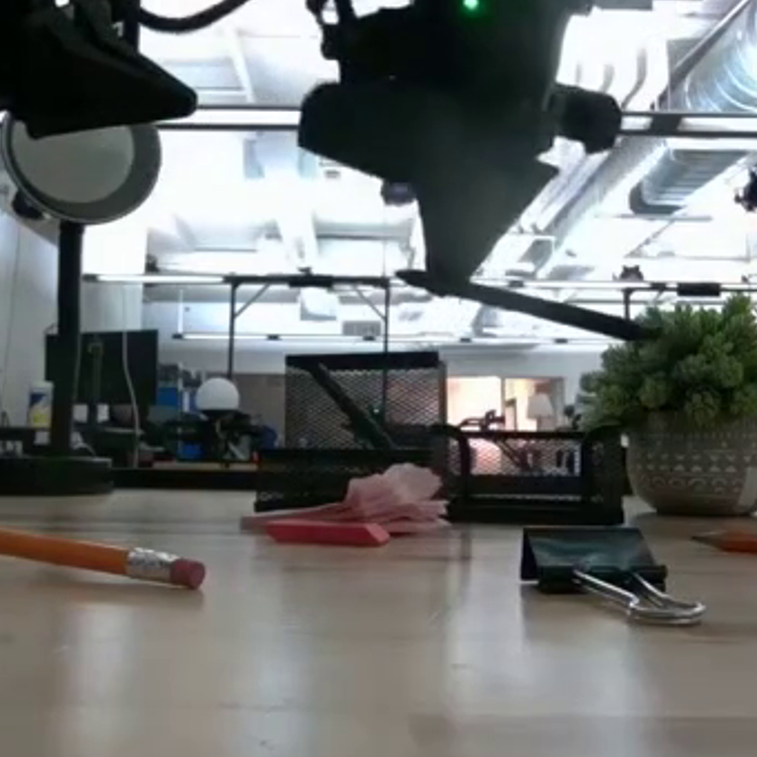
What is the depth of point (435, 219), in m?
0.360
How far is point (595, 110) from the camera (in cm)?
36.2
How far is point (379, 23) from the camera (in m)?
0.327
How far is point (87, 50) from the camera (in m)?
0.351
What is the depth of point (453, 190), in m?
0.348
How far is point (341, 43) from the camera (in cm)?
33.3
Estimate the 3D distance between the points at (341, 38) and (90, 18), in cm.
13.2
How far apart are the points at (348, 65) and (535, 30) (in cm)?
8.9
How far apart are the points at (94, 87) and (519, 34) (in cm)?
20.5
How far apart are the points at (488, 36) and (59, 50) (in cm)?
20.0
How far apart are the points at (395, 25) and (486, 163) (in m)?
0.076
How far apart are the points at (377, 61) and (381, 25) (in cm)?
1.7
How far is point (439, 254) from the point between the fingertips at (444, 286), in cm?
2.3
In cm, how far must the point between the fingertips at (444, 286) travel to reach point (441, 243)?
2.9
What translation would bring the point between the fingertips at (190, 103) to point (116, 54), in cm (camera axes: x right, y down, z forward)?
-3.7, -2.4, -0.1
